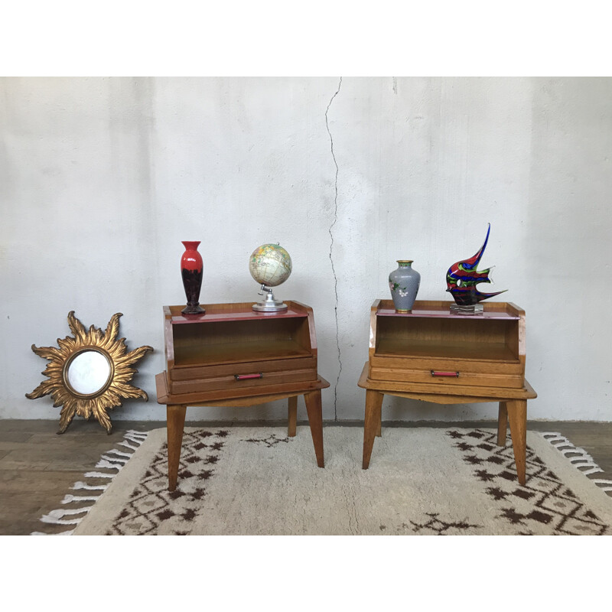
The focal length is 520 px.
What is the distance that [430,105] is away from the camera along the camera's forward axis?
136 inches

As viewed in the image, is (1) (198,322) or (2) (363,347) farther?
(2) (363,347)

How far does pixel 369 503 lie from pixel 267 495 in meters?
0.50

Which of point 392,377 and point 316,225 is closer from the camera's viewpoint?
point 392,377

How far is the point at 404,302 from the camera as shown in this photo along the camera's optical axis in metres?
2.88

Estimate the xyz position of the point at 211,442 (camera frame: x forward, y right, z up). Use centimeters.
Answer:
(323, -58, -84)

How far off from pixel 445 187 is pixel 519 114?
0.66 m

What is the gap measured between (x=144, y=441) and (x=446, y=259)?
2.30 metres

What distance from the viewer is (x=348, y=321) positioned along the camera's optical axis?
365 centimetres

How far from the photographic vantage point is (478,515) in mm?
2379

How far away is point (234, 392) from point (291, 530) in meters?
0.74

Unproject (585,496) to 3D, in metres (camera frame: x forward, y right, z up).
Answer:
(2.55, 1.36, -0.93)

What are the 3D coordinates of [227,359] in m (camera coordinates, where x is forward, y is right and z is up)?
(2.73, -0.41, -0.28)

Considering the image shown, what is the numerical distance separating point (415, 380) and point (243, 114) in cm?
207

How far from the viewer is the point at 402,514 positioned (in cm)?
238

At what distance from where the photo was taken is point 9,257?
3602 millimetres

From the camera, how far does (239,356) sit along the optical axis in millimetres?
2795

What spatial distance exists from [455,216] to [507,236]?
38 cm

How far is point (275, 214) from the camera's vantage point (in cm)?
354

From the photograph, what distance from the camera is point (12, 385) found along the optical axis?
3.69 m
